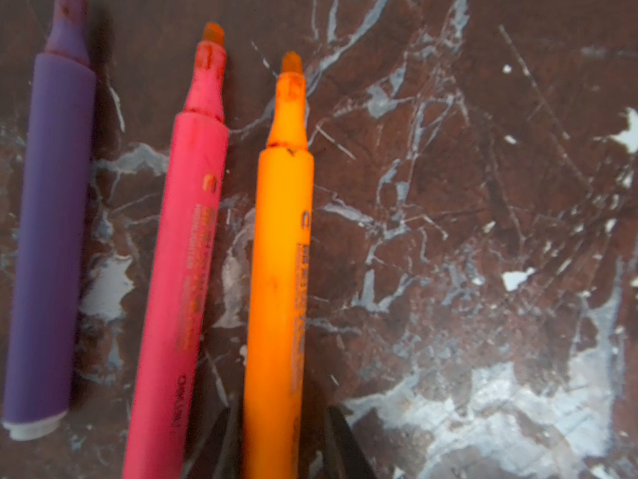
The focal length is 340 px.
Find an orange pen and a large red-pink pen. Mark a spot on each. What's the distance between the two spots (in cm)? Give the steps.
Orange pen: pixel (284, 182), depth ≈ 8.4 cm
Large red-pink pen: pixel (200, 133), depth ≈ 8.9 cm
Offset in the image plane ≈ 2.5 cm
Depth offset = 8.9 - 8.4 = 0.5 cm
Total distance = √(offset in the image plane² + depth offset²) = √(2.5² + 0.5²) = 2.5 cm
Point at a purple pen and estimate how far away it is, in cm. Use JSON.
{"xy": [63, 89], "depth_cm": 9.3}
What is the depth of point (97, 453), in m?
0.103
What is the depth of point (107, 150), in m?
0.104
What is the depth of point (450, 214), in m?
0.096
